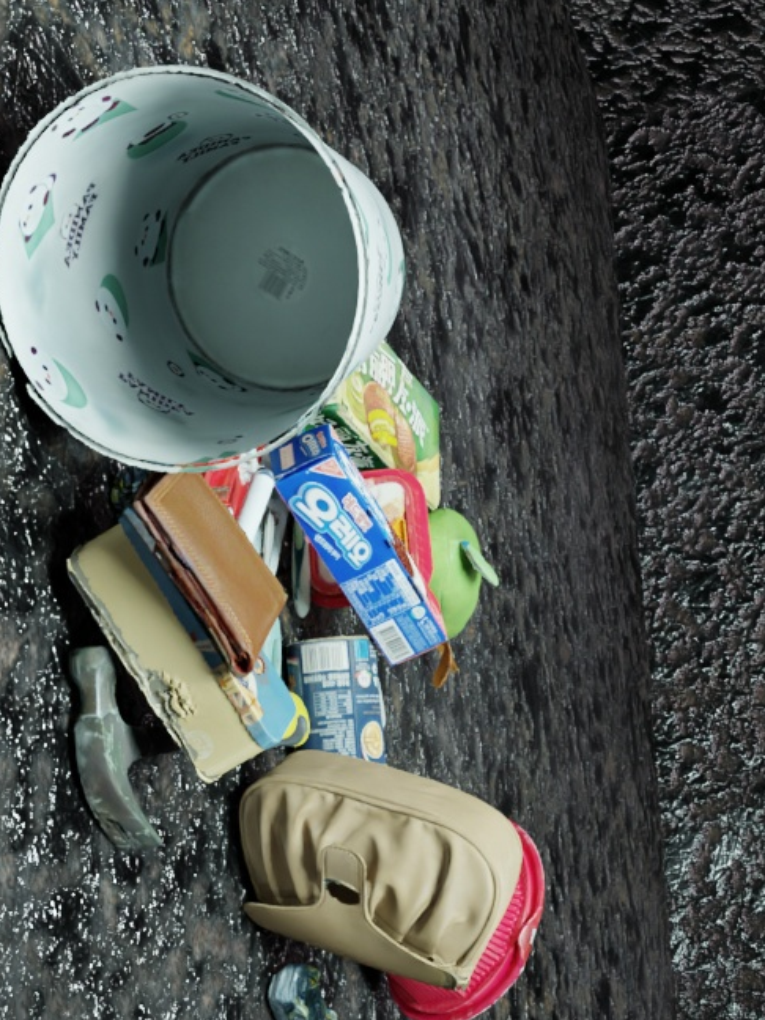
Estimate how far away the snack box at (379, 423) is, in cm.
129.2
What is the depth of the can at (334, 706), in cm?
119.0
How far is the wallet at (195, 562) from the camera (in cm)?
87.4
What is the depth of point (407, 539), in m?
1.23
